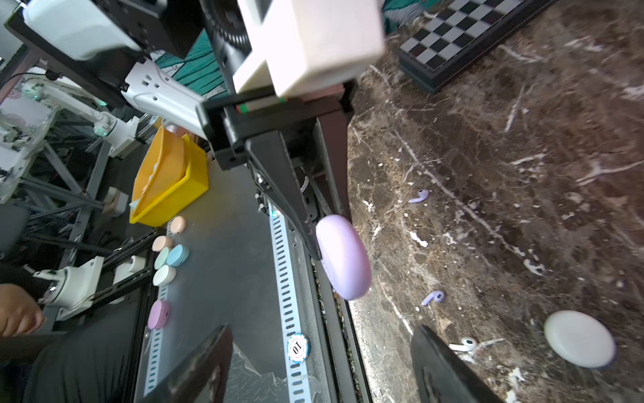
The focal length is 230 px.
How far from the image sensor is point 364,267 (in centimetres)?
12.6

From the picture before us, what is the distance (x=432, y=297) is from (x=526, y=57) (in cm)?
41.1

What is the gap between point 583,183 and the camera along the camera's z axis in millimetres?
292

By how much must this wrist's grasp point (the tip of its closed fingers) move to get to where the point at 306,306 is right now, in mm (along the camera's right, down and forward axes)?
(-23, 113, 306)

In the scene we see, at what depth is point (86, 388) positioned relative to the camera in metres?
0.60

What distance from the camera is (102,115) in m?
0.96

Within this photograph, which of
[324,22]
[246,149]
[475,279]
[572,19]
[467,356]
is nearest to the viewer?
[324,22]

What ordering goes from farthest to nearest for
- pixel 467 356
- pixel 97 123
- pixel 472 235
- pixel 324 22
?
pixel 97 123, pixel 472 235, pixel 467 356, pixel 324 22

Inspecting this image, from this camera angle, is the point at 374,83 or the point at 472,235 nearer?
the point at 472,235

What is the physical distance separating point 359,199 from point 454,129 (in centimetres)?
20.0

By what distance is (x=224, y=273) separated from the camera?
0.52 metres

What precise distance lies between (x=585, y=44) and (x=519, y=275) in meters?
0.36

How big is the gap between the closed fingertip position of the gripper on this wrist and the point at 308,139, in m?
0.12

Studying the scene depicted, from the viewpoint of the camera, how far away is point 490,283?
0.30 m

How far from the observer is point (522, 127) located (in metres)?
0.35

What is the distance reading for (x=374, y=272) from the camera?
1.217ft

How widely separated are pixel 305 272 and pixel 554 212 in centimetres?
37.6

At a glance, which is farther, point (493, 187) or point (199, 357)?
point (493, 187)

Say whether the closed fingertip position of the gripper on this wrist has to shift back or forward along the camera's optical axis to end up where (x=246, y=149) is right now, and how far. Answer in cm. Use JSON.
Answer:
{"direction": "forward", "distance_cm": 3.5}

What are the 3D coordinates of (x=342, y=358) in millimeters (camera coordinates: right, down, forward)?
(36, 217, 347)

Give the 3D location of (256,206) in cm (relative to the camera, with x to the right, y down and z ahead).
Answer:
(-15.2, -0.1, 54.9)

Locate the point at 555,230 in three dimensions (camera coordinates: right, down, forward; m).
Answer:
(0.303, 0.028, 0.288)

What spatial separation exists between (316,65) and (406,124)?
431mm

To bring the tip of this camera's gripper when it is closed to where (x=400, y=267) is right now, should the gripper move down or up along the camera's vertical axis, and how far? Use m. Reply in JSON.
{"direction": "down", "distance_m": 0.037}

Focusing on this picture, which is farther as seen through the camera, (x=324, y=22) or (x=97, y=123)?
(x=97, y=123)

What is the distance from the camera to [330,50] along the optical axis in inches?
2.59

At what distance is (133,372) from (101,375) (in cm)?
14.7
